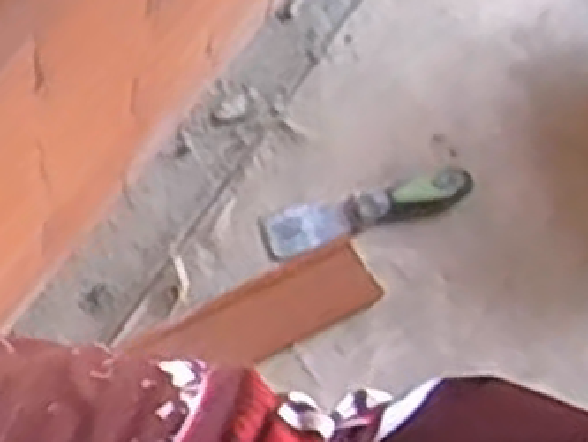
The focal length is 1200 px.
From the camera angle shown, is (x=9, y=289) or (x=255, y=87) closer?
(x=9, y=289)

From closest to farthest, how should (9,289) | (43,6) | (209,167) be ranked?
(43,6) < (9,289) < (209,167)

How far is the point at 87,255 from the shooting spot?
3.427ft

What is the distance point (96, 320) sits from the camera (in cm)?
101.1

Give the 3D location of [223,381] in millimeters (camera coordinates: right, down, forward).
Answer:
(-23, 52, 389)

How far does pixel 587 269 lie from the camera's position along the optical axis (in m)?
1.136

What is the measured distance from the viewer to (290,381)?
1003 mm

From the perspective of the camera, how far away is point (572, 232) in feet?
3.755

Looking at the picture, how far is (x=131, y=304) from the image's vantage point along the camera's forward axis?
1017mm

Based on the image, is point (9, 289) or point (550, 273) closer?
point (9, 289)

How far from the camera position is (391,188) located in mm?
1107

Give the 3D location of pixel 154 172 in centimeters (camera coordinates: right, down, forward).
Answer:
(-12.7, -4.5, 109.6)

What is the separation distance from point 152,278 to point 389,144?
0.882ft

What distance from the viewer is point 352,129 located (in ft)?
3.777

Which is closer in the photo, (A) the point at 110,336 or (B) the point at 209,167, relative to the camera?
(A) the point at 110,336

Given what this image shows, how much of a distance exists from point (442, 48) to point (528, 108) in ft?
0.354

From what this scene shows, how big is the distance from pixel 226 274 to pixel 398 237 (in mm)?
154

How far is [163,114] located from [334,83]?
19.8cm

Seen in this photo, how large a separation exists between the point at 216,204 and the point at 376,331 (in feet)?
0.592

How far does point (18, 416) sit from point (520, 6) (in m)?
0.977

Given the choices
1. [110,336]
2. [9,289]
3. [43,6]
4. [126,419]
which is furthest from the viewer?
[110,336]

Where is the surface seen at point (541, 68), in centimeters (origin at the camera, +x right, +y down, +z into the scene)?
(22.7, -14.1, 118.6)

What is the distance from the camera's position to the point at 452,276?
42.83 inches
